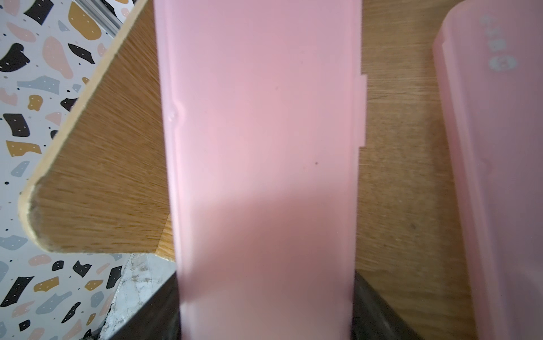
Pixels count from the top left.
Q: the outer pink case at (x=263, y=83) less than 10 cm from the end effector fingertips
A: Yes.
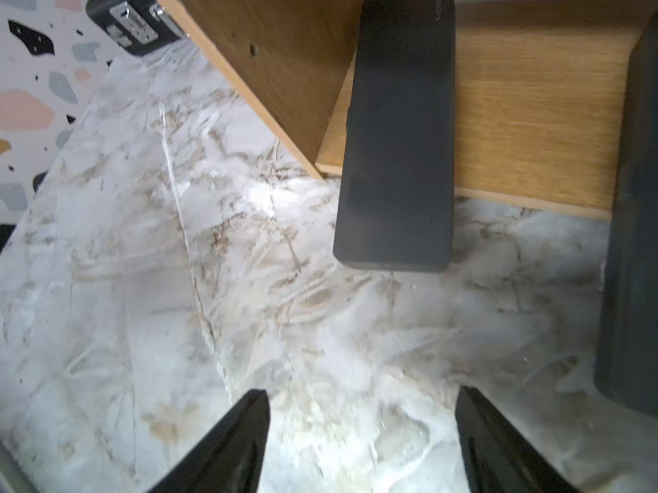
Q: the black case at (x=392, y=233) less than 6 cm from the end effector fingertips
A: No.
